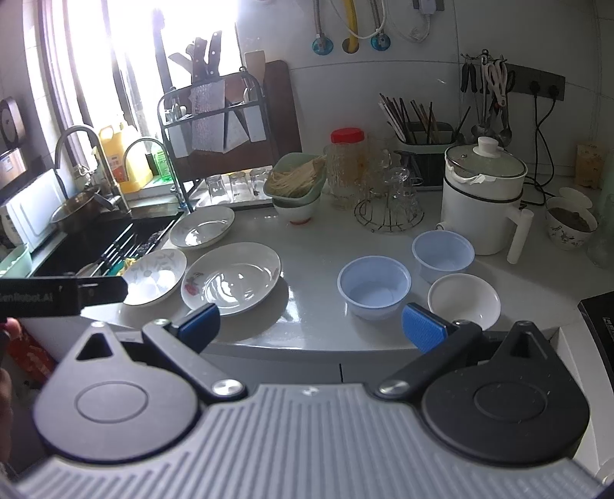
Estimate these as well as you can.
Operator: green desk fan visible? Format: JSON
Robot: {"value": false}
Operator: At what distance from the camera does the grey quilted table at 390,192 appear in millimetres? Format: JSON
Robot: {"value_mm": null}
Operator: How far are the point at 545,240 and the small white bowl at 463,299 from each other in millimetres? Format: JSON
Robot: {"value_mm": 325}
